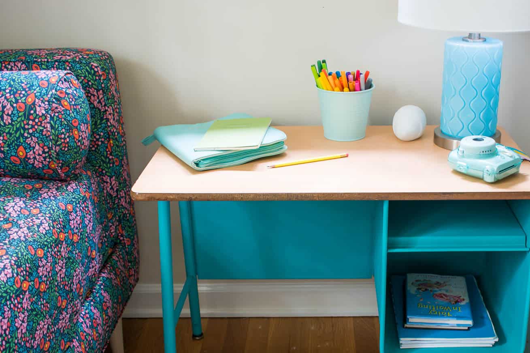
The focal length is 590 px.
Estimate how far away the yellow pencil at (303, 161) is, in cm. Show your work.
Opposite edges: (268, 167), (348, 155)
Real size across the line of sight ~ 18.7 cm
Size in the image = sqrt((348 - 268)**2 + (167 - 155)**2) = 81 px
Depth = focal length * real size / size in the image = 590 * 18.7 / 81 = 136.2 cm
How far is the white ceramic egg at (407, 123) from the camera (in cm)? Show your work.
Opposite edges: (409, 104), (409, 141)
Real size across the line of sight ~ 9.2 cm
Size in the image = 141 - 104 = 37 px
Depth = focal length * real size / size in the image = 590 * 9.2 / 37 = 146.7 cm
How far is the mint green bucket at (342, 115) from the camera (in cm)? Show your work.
Opposite edges: (372, 83), (325, 137)
Real size across the line of sight ~ 17.8 cm
Size in the image = sqrt((372 - 325)**2 + (137 - 83)**2) = 72 px
Depth = focal length * real size / size in the image = 590 * 17.8 / 72 = 145.9 cm
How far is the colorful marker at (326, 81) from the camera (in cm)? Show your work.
Opposite edges: (322, 69), (331, 90)
Real size across the line of sight ~ 5.6 cm
Size in the image = sqrt((331 - 322)**2 + (90 - 69)**2) = 23 px
Depth = focal length * real size / size in the image = 590 * 5.6 / 23 = 143.7 cm
